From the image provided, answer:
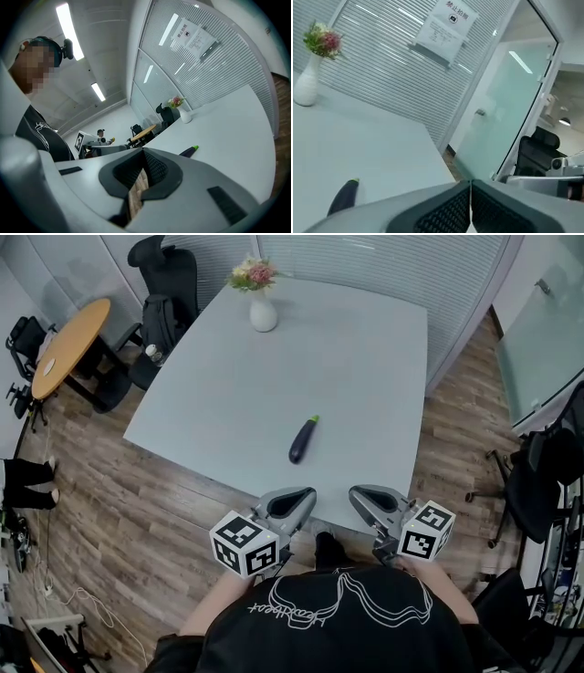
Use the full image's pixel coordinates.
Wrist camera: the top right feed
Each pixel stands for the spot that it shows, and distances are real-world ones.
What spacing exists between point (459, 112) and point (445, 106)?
0.462 ft

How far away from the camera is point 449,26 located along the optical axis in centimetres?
103.0

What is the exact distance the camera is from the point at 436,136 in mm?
1278

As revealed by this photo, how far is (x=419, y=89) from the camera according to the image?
1.123 metres

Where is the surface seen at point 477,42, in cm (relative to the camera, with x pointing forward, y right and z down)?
(114.7, 30.7, -62.8)

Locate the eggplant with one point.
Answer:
(343,197)

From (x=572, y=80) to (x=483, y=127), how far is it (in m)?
3.837

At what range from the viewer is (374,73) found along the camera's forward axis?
99.5 cm

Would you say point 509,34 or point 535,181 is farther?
point 509,34

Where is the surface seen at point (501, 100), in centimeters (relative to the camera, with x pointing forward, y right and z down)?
(207.3, 93.5, -24.2)

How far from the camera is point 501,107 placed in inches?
79.66

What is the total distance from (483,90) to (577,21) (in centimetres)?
203.2

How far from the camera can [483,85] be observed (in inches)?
99.22

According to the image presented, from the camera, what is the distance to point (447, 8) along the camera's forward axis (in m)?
0.980

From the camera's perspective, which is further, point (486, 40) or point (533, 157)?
point (533, 157)

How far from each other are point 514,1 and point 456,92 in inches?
43.87

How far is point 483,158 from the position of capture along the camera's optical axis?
2007mm

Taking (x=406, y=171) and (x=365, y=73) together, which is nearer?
(x=406, y=171)
